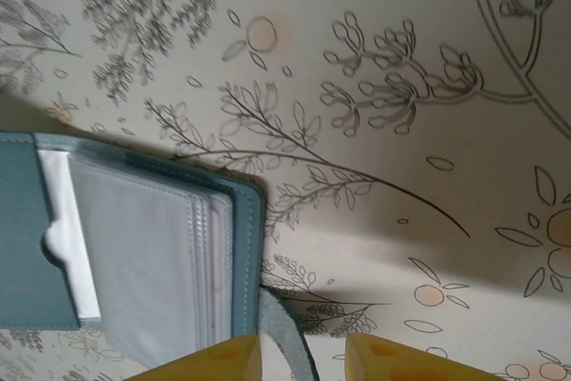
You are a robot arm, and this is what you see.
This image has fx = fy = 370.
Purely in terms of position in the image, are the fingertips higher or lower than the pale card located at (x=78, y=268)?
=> Lower
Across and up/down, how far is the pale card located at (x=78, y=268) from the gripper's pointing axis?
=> 10.4 centimeters to the left and 2.5 centimeters down
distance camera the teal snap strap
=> 13.2 centimeters
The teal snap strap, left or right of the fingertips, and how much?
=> 0.5 centimeters to the left
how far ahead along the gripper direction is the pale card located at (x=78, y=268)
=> 7.4 centimeters
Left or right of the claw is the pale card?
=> Left
